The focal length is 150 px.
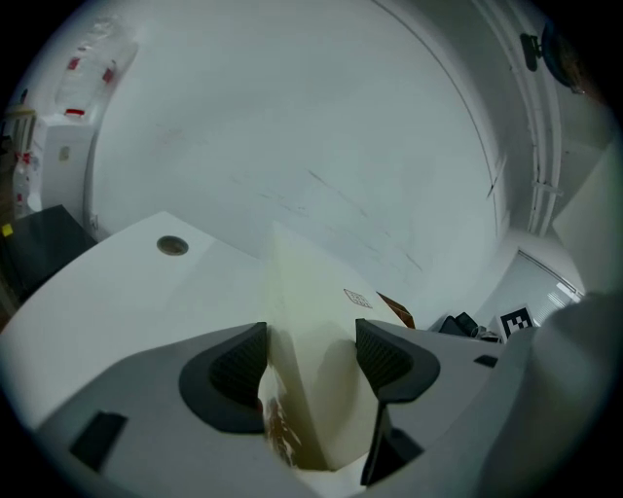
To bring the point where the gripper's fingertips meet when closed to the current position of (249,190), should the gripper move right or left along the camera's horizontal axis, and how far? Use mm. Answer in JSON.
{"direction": "left", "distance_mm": 242}

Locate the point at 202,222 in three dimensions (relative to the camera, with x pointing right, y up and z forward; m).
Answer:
(-0.443, 0.111, 0.511)

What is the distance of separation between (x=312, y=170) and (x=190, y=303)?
21.46 inches

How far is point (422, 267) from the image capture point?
2.937ft

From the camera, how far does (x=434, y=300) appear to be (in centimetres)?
116.4

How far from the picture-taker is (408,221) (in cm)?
69.9

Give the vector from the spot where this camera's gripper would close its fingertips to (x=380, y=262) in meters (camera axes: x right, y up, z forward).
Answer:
(0.372, -0.018, 0.670)

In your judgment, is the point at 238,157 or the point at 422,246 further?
the point at 422,246

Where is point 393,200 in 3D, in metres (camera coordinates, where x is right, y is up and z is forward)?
(0.389, 0.233, 0.631)

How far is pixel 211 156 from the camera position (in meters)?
0.416

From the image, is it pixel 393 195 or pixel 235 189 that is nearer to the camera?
pixel 235 189

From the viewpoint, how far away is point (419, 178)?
0.601 meters

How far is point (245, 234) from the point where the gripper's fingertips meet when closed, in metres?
0.554

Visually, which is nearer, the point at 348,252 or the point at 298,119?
the point at 298,119

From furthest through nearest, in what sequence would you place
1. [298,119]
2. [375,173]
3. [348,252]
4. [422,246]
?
[422,246], [348,252], [375,173], [298,119]

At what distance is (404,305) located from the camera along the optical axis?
3.437ft

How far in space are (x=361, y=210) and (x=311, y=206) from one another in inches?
8.88

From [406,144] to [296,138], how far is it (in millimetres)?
494

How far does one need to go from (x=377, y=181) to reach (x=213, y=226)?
71.3cm

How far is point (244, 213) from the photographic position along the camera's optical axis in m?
0.536

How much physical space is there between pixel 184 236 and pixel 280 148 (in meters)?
0.421

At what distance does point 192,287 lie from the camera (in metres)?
0.221

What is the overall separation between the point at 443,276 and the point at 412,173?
3.275 feet

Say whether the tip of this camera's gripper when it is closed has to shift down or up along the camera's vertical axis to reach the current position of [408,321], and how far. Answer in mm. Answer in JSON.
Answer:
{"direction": "down", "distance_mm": 208}

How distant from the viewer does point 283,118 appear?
410 millimetres

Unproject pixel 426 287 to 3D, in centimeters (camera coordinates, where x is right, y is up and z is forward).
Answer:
(94.8, -31.5, 101.9)

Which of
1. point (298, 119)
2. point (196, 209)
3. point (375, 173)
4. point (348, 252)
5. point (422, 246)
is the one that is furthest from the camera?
point (422, 246)
